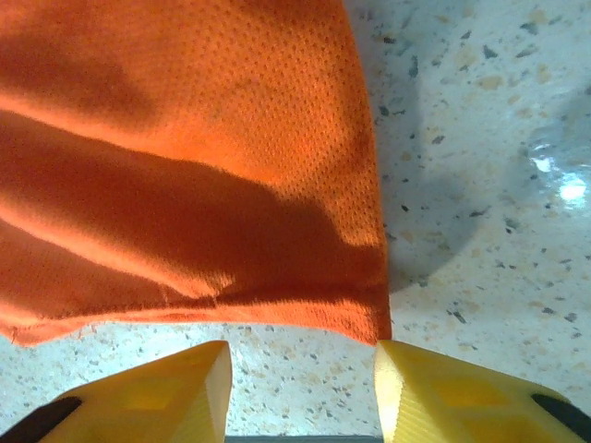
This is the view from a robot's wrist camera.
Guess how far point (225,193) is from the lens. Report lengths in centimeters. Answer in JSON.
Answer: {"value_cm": 9.2}
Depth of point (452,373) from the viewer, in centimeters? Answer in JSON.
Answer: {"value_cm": 7.2}
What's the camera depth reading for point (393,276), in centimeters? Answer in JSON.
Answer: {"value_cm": 9.7}
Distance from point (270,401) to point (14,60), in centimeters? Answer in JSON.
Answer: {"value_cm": 13.4}
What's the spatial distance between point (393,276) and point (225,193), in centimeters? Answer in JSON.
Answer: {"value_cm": 4.9}
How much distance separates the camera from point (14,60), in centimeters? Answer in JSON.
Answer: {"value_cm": 8.0}
